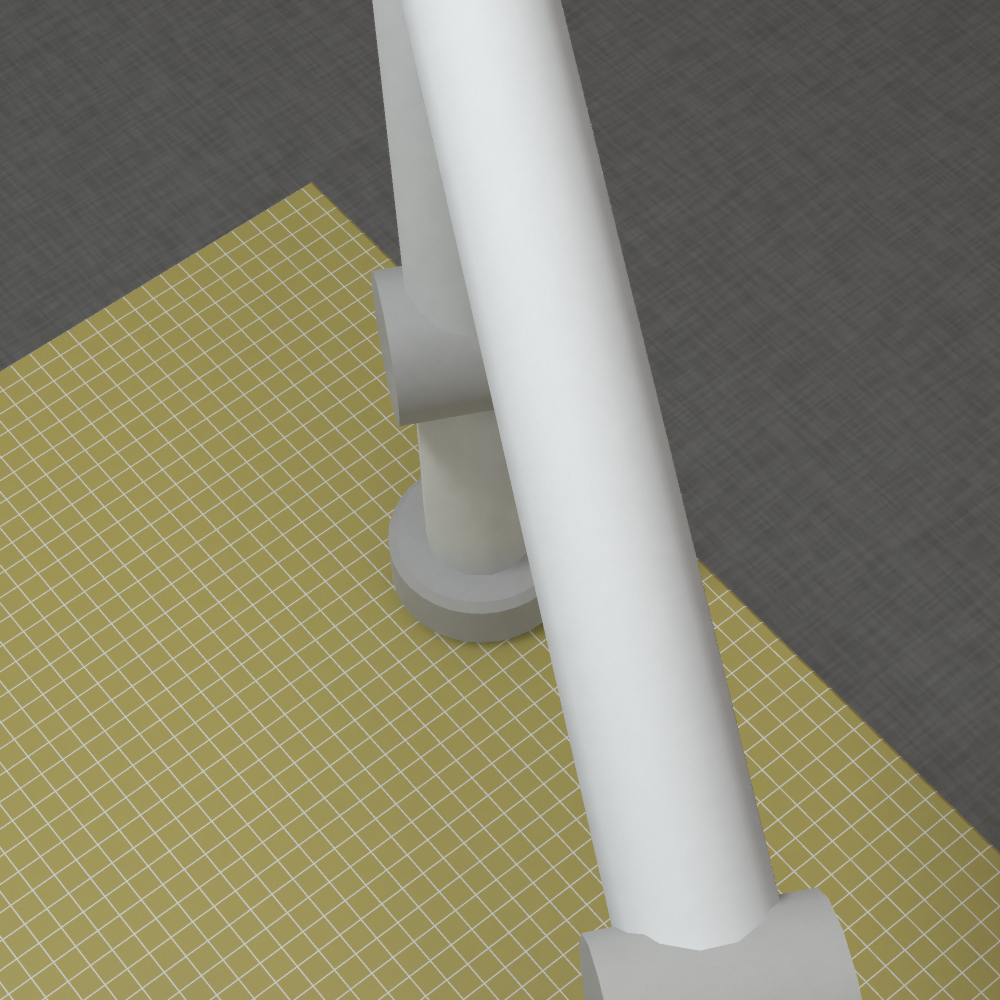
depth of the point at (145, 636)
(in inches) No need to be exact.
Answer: Approximately 47 in.
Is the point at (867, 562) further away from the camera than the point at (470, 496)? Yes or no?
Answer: Yes.
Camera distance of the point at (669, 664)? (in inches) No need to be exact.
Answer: Approximately 29 in.
